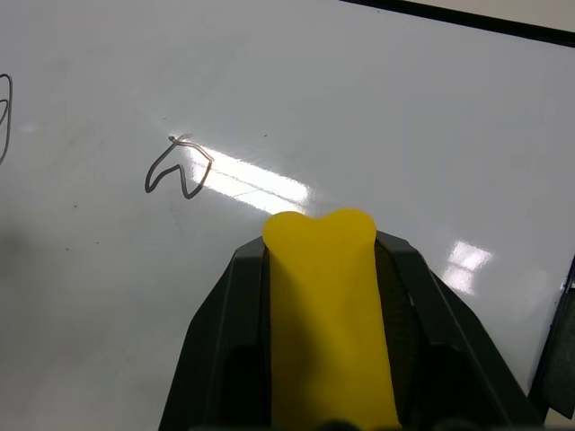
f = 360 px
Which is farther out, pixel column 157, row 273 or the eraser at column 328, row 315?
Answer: pixel column 157, row 273
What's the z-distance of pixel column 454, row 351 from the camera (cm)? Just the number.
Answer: 6
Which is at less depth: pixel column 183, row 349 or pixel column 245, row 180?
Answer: pixel column 183, row 349
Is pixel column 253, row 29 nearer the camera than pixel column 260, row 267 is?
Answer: no
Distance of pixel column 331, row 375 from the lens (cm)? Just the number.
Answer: 8
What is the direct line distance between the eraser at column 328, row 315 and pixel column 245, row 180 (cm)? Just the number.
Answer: 6
